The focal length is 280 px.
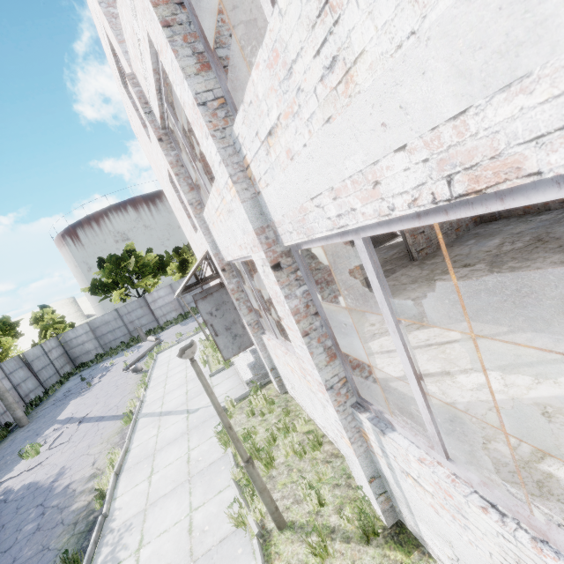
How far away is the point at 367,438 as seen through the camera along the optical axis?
3551mm

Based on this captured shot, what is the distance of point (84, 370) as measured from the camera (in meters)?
25.2

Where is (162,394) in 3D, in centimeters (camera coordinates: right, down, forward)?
(-507, 477, 1198)

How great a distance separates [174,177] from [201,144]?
4.16 m

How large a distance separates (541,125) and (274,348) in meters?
6.35

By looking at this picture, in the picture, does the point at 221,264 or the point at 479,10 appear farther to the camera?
the point at 221,264

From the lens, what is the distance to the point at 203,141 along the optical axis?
3291 millimetres

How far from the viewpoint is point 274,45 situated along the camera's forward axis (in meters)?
1.70

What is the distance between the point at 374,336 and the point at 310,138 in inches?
217

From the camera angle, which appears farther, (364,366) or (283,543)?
(283,543)

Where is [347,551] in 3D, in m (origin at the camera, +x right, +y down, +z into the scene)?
(0.89, 3.65, 3.82)

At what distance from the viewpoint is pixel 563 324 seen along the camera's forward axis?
4344mm

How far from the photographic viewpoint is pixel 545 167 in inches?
33.4

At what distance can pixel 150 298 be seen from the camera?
3048cm

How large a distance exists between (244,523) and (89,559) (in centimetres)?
337

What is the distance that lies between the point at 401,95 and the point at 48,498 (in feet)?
40.2

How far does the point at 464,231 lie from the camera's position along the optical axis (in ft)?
36.4

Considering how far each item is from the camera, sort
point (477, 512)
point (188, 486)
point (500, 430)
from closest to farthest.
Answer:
point (477, 512) < point (500, 430) < point (188, 486)

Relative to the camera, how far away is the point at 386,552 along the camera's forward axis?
363 cm

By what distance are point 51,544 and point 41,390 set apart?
20.8 meters

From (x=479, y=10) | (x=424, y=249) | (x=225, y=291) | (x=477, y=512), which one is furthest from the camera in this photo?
(x=424, y=249)

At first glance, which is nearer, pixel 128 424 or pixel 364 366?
pixel 364 366

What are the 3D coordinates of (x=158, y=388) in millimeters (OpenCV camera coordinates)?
(-5670, 4863, 12914)
